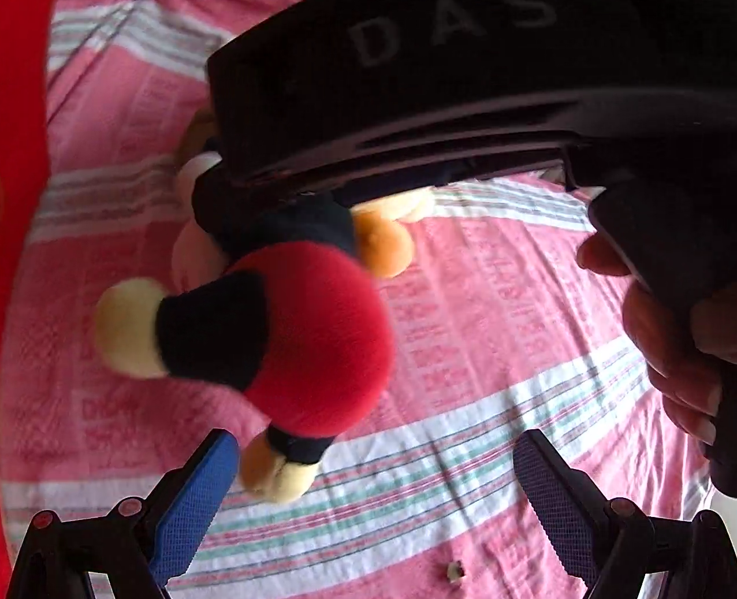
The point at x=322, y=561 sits 15.3 cm from the camera.
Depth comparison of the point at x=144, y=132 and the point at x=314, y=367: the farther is the point at x=144, y=132.
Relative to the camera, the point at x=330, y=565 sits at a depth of 15.2 cm.
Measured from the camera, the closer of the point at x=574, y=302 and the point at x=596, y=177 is the point at x=596, y=177.
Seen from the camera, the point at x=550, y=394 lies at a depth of 26.2 cm.
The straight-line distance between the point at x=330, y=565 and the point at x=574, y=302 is 34.8 cm.
